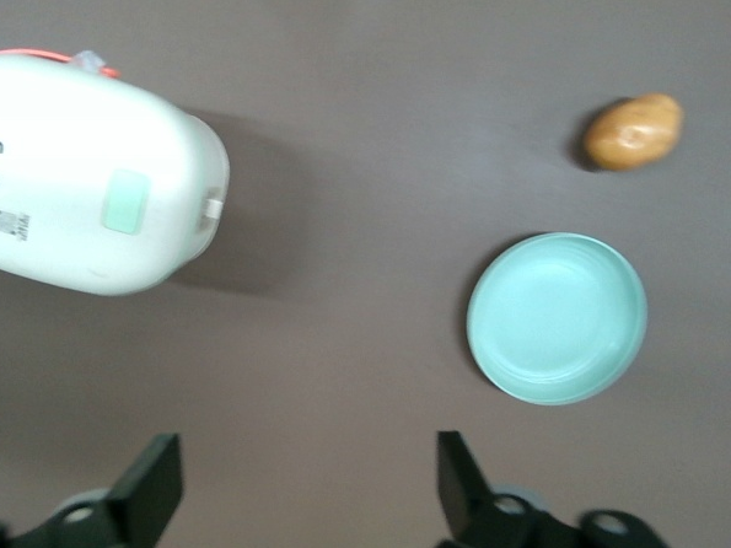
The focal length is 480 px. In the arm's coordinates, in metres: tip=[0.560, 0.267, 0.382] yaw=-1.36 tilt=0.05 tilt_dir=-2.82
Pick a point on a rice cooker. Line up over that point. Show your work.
Rice cooker: pixel (74, 175)
Going straight down, the gripper lands at: (334, 254)
Gap right in the picture ≈ -0.176 m
Gap up in the picture ≈ 0.090 m
Picture right, in the arm's axes = (cos(yaw), sin(yaw)) = (cos(-1.36), sin(-1.36)) = (0.209, -0.978)
Picture up, in the arm's axes = (-sin(yaw), cos(yaw)) = (0.978, 0.209)
Move = gap right × picture right + gap up × picture up = -0.176 × (0.209, -0.978) + 0.090 × (0.978, 0.209) = (0.051, 0.191) m
New position = tip + move = (0.560, 0.267) + (0.051, 0.191) = (0.611, 0.458) m
Length of the move = √(0.051² + 0.191²) = 0.198 m
Lined up already (within 0.02 m)? 0.198 ≥ 0.02, so no
